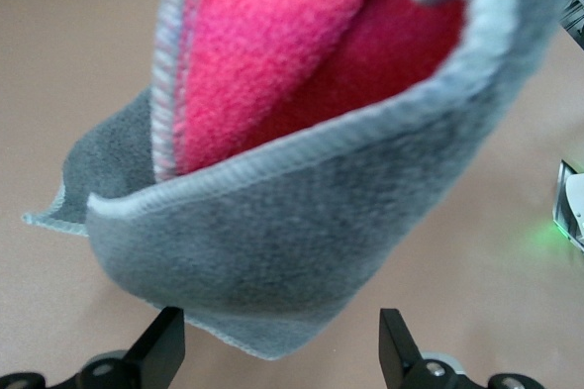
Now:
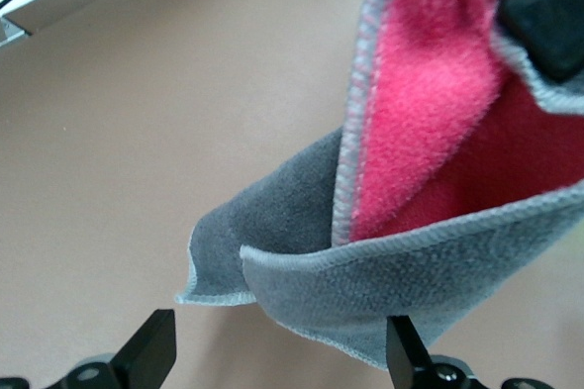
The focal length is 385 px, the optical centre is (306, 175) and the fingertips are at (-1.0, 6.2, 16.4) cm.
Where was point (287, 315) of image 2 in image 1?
[119, 280]
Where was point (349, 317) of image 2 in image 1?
[183, 291]
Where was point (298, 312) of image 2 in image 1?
[126, 276]
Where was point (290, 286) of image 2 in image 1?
[111, 239]
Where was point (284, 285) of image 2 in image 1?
[107, 238]
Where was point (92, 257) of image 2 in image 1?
out of view
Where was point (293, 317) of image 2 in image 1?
[126, 284]
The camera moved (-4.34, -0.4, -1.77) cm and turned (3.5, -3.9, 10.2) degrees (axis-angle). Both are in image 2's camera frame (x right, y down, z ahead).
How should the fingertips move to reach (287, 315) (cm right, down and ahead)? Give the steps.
In image 1: (119, 280)
Lens distortion: small
Corrected for the turn = (119, 280) rotated by (-3.5, 3.9, -10.2) degrees = (170, 331)
Parallax in x = 170 − 287 = -117 px
Pixels from centre = 170 − 306 = -136 px
Depth = (focal length × move right − pixels from centre × move ahead) / parallax = (385 × (-4.34) − (-136) × (-1.77)) / (-117) = (-1670.9 − 240.72) / (-117) = -1911.62 / (-117) = 16.3 cm
Right of the camera = (x − centre x) × depth / focal length = (287 − 306) × 16.3 / 385 = -0.8 cm
Down from the camera = (y − centre y) × depth / focal length = (315 − 175) × 16.3 / 385 = 5.9 cm
Offset = (right, down, depth) − fingertips = (-0.8, 5.9, 16.3) − (-1.0, 6.2, 16.4) = (0.2, -0.3, -0.1) cm
Would closing now pinch that exact spot? yes
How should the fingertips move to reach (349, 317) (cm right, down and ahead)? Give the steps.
In image 1: (183, 291)
Lens distortion: small
Corrected for the turn = (183, 291) rotated by (-3.5, 3.9, -10.2) degrees = (233, 333)
Parallax in x = 233 − 349 = -116 px
Pixels from centre = 233 − 306 = -73 px
Depth = (focal length × move right − pixels from centre × move ahead) / parallax = (385 × (-4.34) − (-73) × (-1.77)) / (-116) = (-1670.9 − 129.21) / (-116) = -1800.11 / (-116) = 15.5 cm
Right of the camera = (x − centre x) × depth / focal length = (349 − 306) × 15.5 / 385 = 1.7 cm
Down from the camera = (y − centre y) × depth / focal length = (317 − 175) × 15.5 / 385 = 5.7 cm
Offset = (right, down, depth) − fingertips = (1.7, 5.7, 15.5) − (-1.0, 6.2, 16.4) = (2.7, -0.5, -0.9) cm
Would closing now pinch that exact spot? maybe
